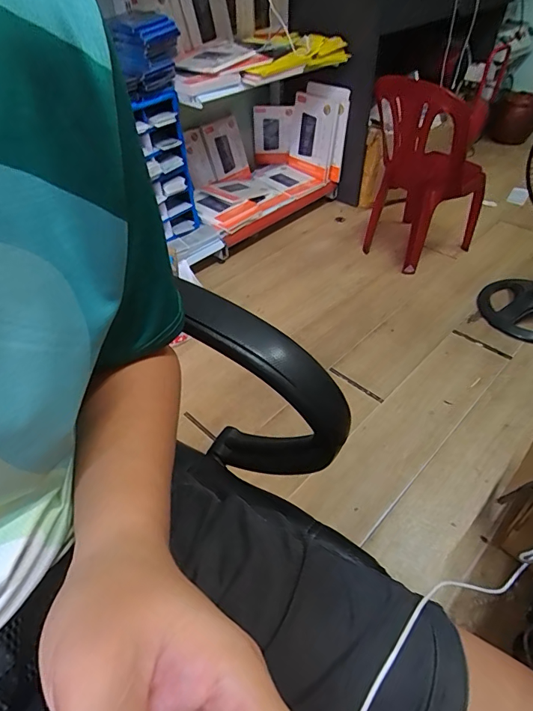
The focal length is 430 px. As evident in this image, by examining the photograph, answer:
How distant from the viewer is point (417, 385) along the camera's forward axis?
1.222 metres

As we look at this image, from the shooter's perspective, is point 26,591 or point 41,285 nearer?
point 41,285

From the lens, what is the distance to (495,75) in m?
2.270

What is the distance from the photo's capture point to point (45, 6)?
0.557 feet

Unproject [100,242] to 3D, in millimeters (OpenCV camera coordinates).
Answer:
(-82, -56, 213)

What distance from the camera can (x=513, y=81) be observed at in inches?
88.91

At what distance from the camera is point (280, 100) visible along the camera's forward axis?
195.5 cm

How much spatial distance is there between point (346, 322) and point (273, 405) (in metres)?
0.463

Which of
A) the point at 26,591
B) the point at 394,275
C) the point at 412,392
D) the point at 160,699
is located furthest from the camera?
the point at 394,275

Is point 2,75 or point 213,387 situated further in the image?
point 213,387

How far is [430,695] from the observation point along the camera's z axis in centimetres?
29.3

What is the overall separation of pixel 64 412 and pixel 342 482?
90.0 centimetres

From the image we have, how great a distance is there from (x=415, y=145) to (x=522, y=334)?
2.266 feet

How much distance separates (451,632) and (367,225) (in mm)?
1669

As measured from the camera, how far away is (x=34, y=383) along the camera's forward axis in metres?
0.204

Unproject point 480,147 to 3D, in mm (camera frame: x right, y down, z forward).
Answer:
(1148, -1116, 2306)

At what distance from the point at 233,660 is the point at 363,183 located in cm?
202.0

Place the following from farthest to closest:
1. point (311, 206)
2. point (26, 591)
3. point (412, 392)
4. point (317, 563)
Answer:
point (311, 206) → point (412, 392) → point (317, 563) → point (26, 591)

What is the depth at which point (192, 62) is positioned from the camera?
4.732ft

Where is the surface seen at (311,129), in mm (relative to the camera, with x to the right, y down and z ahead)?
(197, -1002, 1906)

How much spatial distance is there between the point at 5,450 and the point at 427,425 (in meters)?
1.089

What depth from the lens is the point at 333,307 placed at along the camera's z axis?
4.976 feet

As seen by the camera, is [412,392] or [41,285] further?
[412,392]
